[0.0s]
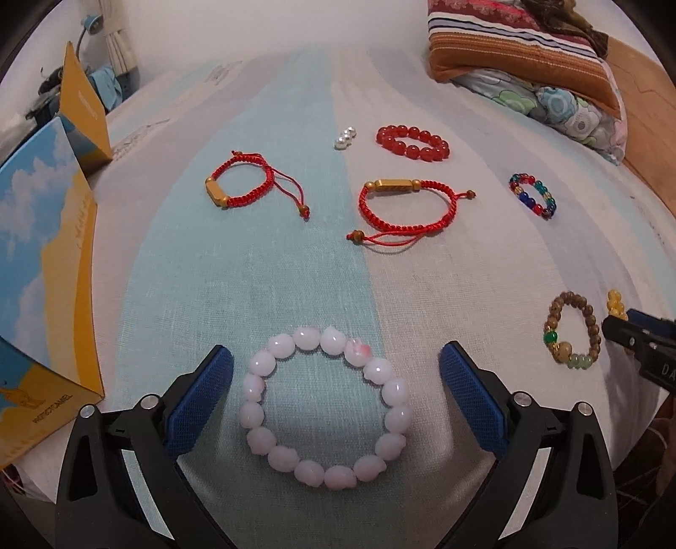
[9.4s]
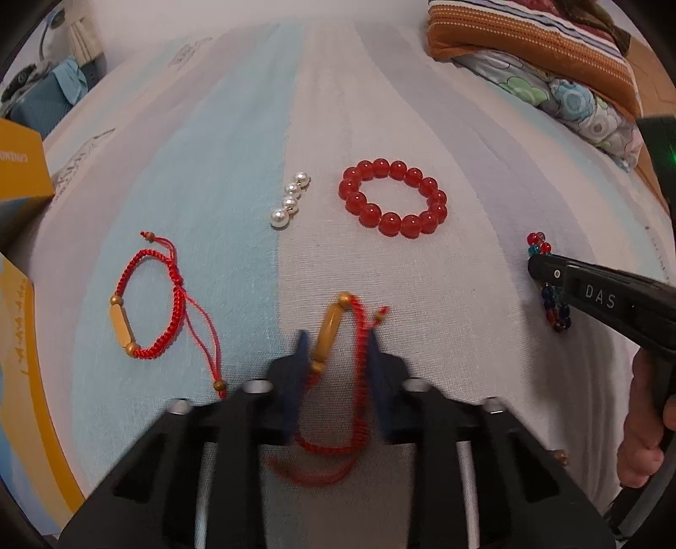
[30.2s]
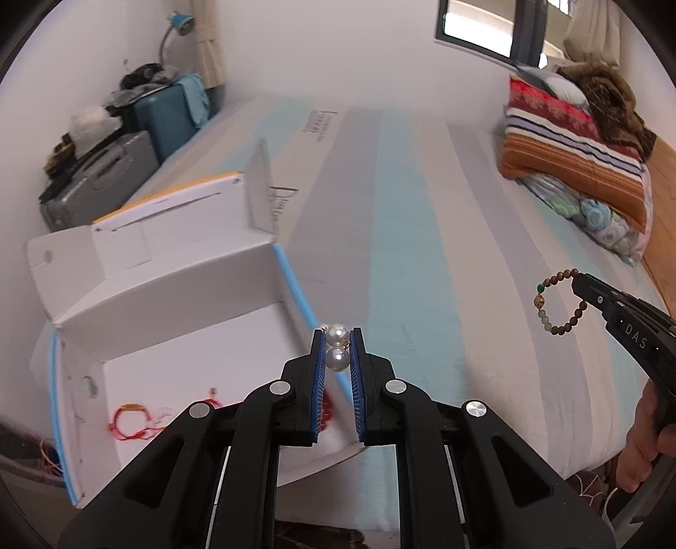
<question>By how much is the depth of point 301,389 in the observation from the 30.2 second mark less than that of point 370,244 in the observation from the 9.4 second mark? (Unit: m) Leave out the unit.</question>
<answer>0.069</answer>
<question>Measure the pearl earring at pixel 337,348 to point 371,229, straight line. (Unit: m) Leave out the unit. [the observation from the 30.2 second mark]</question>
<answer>0.400</answer>
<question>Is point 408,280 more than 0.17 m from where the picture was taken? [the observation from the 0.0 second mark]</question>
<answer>no</answer>
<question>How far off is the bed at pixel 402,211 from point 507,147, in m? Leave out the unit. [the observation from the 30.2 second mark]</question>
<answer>0.575</answer>
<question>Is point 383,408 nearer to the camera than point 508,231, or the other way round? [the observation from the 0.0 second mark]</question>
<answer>point 383,408</answer>
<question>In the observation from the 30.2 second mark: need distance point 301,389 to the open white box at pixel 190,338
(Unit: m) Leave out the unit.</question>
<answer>0.308</answer>
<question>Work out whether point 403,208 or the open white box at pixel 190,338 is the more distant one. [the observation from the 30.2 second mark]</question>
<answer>point 403,208</answer>
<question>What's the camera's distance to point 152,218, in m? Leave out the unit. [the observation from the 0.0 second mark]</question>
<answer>0.163</answer>
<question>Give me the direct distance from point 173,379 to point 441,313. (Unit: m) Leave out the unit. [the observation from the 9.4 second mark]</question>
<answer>0.146</answer>
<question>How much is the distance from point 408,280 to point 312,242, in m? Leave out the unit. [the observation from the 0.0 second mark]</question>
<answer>0.057</answer>
